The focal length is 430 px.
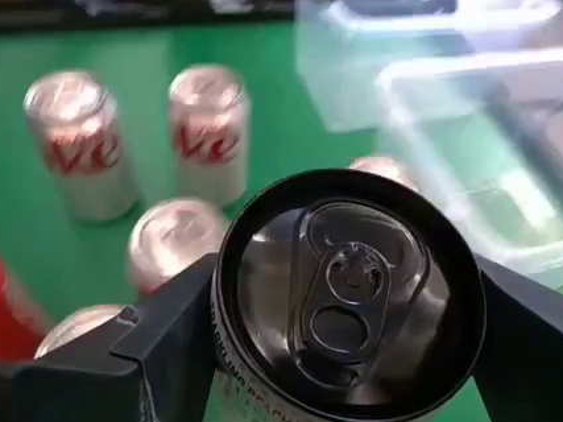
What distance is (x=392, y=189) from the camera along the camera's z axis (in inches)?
3.95

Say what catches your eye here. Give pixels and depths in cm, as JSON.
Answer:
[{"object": "dark-topped soda can", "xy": [347, 297], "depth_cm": 8.4}]

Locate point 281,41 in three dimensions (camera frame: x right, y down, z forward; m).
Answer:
(0.001, -0.240, 0.604)

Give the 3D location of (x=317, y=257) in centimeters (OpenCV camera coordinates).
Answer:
(0.7, 1.0, 8.9)

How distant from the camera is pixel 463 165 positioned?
0.481 meters

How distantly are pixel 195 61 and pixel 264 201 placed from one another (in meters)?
0.510

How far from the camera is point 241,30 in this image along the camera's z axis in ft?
2.005

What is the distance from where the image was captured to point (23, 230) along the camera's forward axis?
15.22 inches

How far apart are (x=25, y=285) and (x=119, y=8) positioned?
1.317ft

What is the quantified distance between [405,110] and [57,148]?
0.252 meters

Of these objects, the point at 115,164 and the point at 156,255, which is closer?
the point at 156,255

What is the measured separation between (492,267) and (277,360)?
0.051 metres

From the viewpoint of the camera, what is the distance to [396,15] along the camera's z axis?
2.170 ft

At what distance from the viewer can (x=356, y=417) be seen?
2.94 inches

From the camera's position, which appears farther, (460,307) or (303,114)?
(303,114)

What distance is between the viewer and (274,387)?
75mm

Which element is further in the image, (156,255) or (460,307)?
(156,255)

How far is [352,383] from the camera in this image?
0.079 meters
